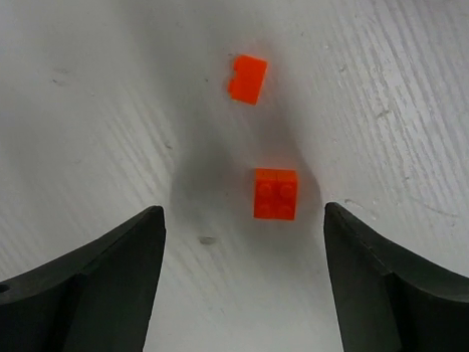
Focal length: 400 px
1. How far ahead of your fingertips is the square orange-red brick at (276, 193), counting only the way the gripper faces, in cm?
0.5 centimeters
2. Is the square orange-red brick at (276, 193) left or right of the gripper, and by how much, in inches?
0.5 inches right
